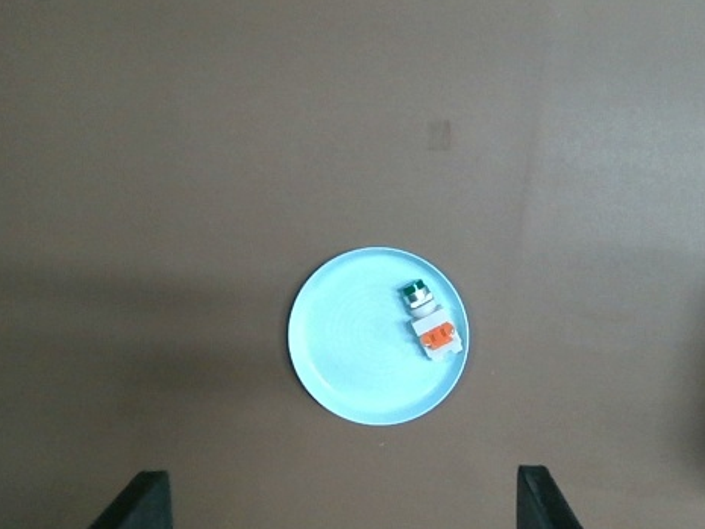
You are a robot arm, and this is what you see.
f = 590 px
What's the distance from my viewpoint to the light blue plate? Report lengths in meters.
0.615 meters

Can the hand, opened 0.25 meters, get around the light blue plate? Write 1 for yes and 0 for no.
1

